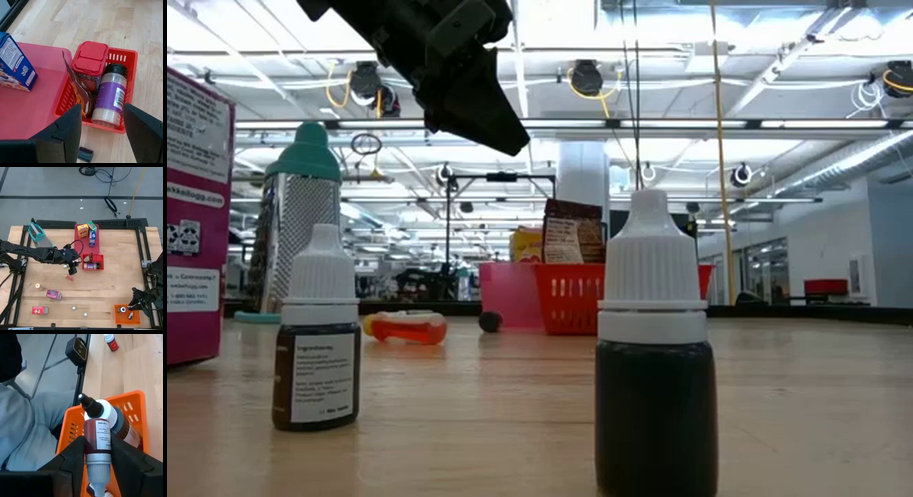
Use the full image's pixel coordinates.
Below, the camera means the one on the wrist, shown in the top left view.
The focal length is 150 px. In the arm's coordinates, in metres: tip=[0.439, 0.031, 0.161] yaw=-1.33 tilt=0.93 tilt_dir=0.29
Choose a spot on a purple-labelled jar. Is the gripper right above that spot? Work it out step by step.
Purple-labelled jar: pixel (110, 97)
Spot straight below the gripper: (100, 147)
Offset right in the image: about 0.019 m
Offset up in the image: about 0.065 m
Image right, in the arm's axes = (cos(yaw), sin(yaw)) = (cos(-1.33), sin(-1.33)) = (0.238, -0.971)
Image up, in the arm's axes = (-sin(yaw), cos(yaw)) = (0.971, 0.238)
Move = offset right * image right + offset up * image up = 0.019 * (0.238, -0.971) + 0.065 * (0.971, 0.238) = (0.068, -0.003) m
Goal = tip + move = (0.439, 0.031) + (0.068, -0.003) = (0.507, 0.028) m
Length of the move = sqrt(0.068^2 + (-0.003)^2) = 0.068 m
Lined up (within 0.02 m)? 0.068 >= 0.02, so no
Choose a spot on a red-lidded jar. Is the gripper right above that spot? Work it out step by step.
Red-lidded jar: pixel (88, 61)
Spot straight below the gripper: (100, 147)
Offset right in the image: about -0.013 m
Offset up in the image: about 0.111 m
Image right, in the arm's axes = (cos(yaw), sin(yaw)) = (cos(-1.33), sin(-1.33)) = (0.238, -0.971)
Image up, in the arm's axes = (-sin(yaw), cos(yaw)) = (0.971, 0.238)
Move = offset right * image right + offset up * image up = -0.013 * (0.238, -0.971) + 0.111 * (0.971, 0.238) = (0.105, 0.039) m
Goal = tip + move = (0.439, 0.031) + (0.105, 0.039) = (0.544, 0.070) m
Length of the move = sqrt(0.105^2 + 0.039^2) = 0.112 m
Lined up (within 0.02 m)? 0.112 >= 0.02, so no
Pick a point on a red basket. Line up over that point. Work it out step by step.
Red basket: pixel (129, 57)
Spot straight below the gripper: (100, 147)
Offset right in the image: about 0.062 m
Offset up in the image: about 0.147 m
Image right, in the arm's axes = (cos(yaw), sin(yaw)) = (cos(-1.33), sin(-1.33)) = (0.238, -0.971)
Image up, in the arm's axes = (-sin(yaw), cos(yaw)) = (0.971, 0.238)
Move = offset right * image right + offset up * image up = 0.062 * (0.238, -0.971) + 0.147 * (0.971, 0.238) = (0.157, -0.025) m
Goal = tip + move = (0.439, 0.031) + (0.157, -0.025) = (0.596, 0.006) m
Length of the move = sqrt(0.157^2 + (-0.025)^2) = 0.159 m
Lined up before moving (within 0.02 m)? 0.159 >= 0.02, so no
